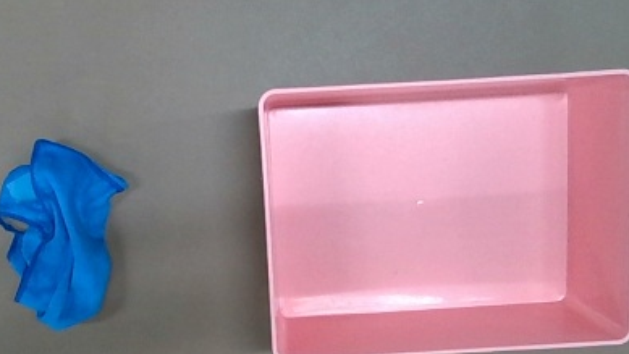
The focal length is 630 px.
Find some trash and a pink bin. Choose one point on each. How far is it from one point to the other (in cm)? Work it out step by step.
Trash: at (54, 204), depth ≈ 60.9 cm
Pink bin: at (448, 219), depth ≈ 63.3 cm
Gap across the image ≈ 39.2 cm
Depth gap = 63.3 - 60.9 = 2.4 cm
Total distance = sqrt(gap across the image^2 + depth gap^2) = sqrt(39.2^2 + 2.4^2) = 39.3 cm
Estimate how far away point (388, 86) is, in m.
0.530
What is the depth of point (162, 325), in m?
0.657
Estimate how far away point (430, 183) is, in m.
0.628
